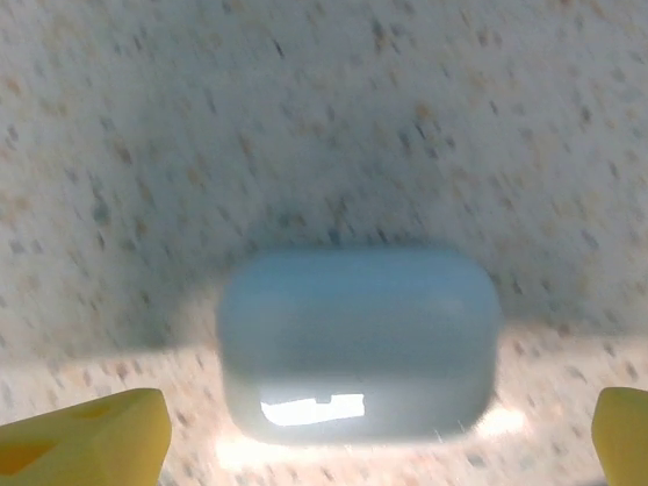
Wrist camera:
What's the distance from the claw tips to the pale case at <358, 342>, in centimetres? 1.6 centimetres.
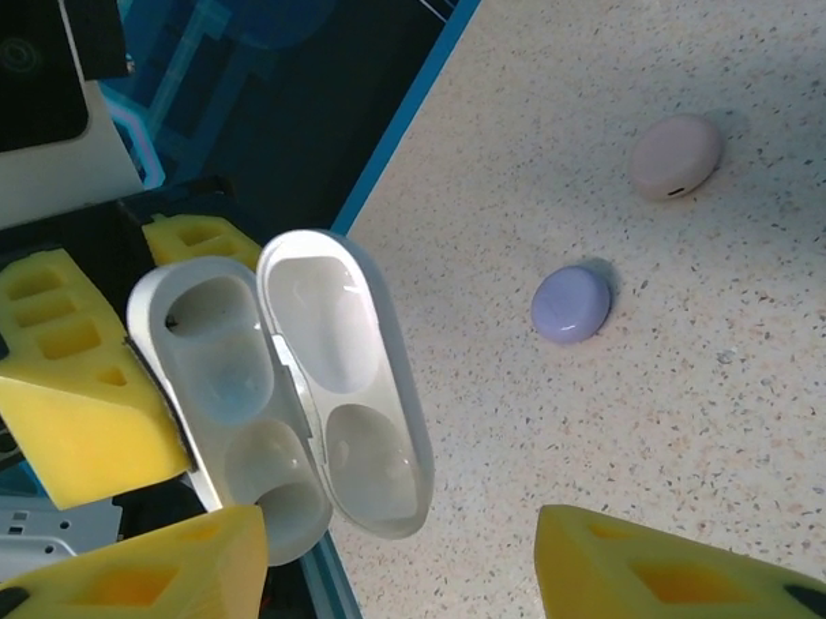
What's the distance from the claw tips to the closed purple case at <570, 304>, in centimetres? 24.7 centimetres.
